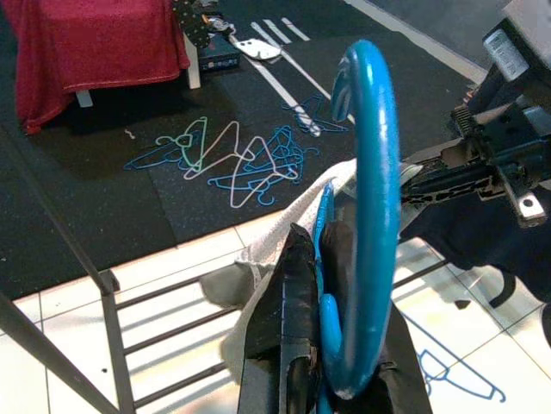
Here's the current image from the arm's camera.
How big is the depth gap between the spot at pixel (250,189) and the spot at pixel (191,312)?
The spot at pixel (250,189) is farther by 28.2 cm.
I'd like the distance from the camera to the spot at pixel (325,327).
Roughly 6.2 cm from the viewpoint.
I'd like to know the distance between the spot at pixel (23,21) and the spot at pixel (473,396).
It's about 168.1 cm.
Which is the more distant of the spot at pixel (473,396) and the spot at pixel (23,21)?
Probably the spot at pixel (23,21).
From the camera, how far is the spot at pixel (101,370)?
It's 78.5 cm away.
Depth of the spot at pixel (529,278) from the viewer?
89.3 cm, roughly.
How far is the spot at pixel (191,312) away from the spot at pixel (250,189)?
~45.7 cm
